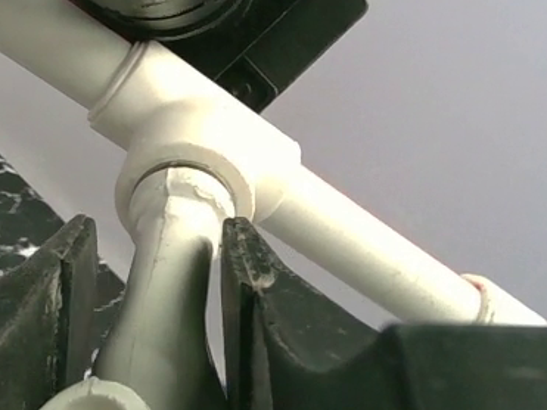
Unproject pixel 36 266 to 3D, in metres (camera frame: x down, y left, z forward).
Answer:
(0.011, 0.044, 0.114)

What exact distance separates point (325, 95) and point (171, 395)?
0.612m

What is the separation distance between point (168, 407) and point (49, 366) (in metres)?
0.023

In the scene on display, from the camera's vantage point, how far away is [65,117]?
2.552 ft

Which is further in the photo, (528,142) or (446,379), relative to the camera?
(528,142)

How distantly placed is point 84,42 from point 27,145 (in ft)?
2.224

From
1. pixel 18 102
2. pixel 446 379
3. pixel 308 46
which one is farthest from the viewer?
pixel 18 102

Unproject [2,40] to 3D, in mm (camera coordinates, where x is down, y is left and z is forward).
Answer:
(-47, 78, 173)

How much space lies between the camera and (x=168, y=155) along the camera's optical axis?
166mm

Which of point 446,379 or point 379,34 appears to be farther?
point 379,34

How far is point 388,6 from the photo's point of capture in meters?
0.666

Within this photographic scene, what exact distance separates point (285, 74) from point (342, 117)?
0.465 metres

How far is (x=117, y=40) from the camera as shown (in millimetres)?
180

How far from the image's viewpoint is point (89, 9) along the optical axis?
17.9cm

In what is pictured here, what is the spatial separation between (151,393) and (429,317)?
0.139m

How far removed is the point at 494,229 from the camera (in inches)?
27.10

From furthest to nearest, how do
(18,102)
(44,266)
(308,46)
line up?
(18,102) > (308,46) > (44,266)

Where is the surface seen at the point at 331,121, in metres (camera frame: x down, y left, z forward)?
(-0.091, -0.060, 0.705)

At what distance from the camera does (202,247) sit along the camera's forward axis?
148 mm

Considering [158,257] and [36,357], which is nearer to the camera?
[36,357]

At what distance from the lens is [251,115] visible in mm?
197

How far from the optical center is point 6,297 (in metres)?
0.093

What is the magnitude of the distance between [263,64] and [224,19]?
4.8 cm
